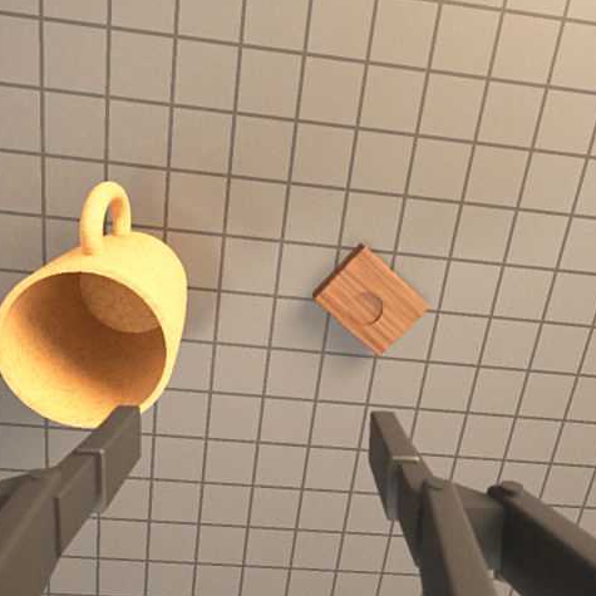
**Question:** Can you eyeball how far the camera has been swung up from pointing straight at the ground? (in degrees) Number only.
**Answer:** 19

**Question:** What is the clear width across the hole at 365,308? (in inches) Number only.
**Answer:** 0.9

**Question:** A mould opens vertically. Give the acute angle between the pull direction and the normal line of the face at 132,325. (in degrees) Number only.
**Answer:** 2

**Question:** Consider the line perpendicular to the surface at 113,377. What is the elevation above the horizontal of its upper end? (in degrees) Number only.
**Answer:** 3

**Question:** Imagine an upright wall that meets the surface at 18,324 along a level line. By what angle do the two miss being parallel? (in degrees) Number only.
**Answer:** 1

